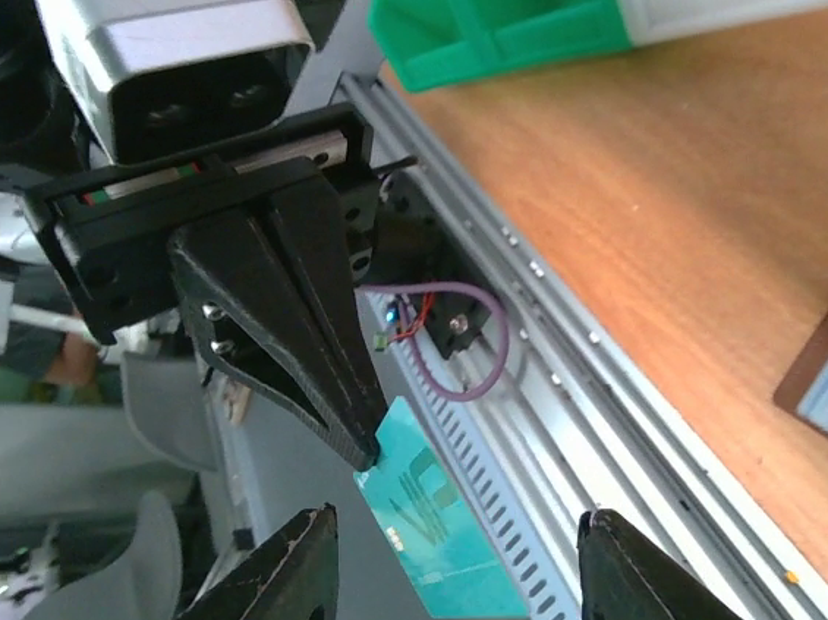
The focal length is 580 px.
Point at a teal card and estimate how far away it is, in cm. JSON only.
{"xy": [444, 550], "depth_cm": 14.3}
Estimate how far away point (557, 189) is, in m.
0.394
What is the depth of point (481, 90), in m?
0.472
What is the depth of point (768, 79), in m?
0.287
